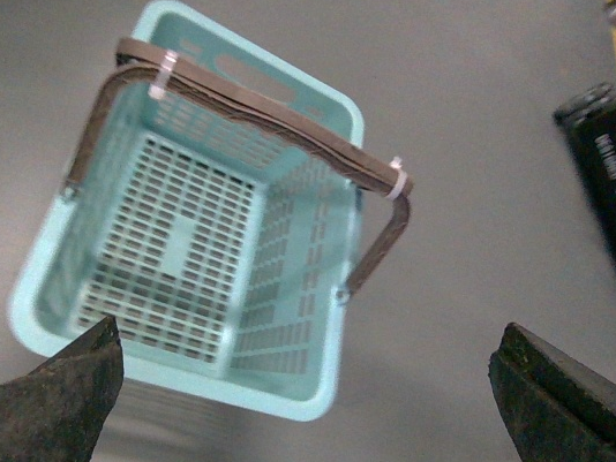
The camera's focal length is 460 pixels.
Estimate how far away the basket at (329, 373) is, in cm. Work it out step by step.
Actual span ≈ 28.0 cm
Opposite edges: (72, 162), (360, 286)
Span in pixels = √((360 − 72)² + (286 − 162)²) = 314 px
Depth = focal length × actual span ÷ span in pixels = 460 × 28.0 ÷ 314 = 41.0 cm
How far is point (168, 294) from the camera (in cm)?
57.2
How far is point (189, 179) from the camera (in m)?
0.633
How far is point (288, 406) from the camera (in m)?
0.402
